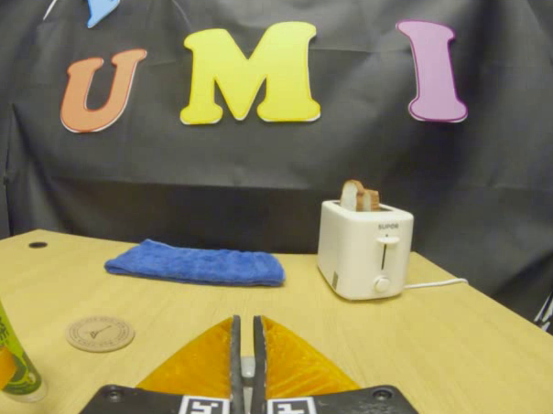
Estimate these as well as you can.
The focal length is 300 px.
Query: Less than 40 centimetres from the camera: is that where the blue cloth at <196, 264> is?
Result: No
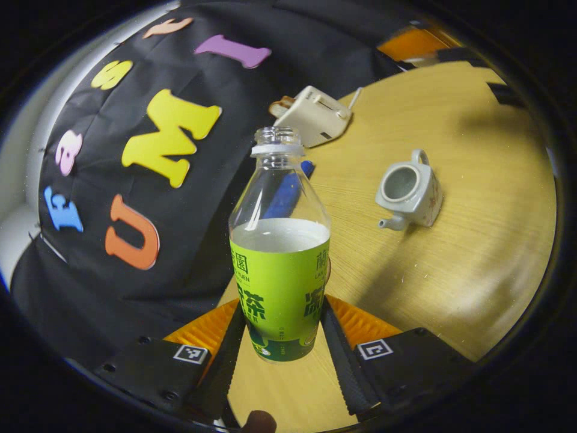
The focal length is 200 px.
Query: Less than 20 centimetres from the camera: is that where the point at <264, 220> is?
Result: Yes
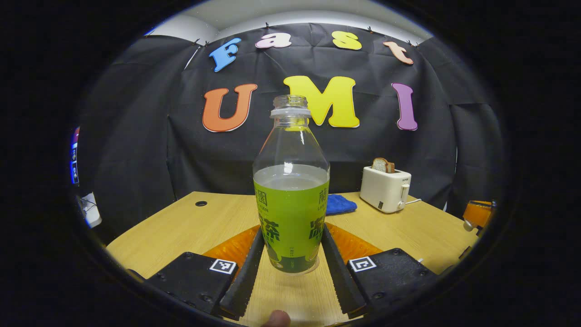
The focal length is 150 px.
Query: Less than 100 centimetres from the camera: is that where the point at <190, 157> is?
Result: Yes
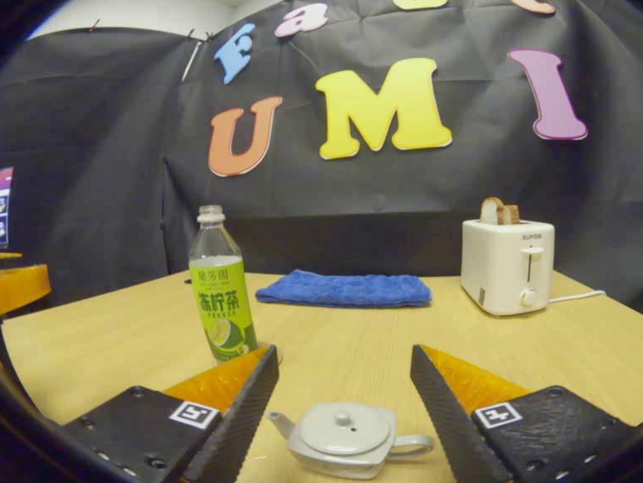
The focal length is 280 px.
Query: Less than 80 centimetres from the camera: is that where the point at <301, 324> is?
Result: Yes
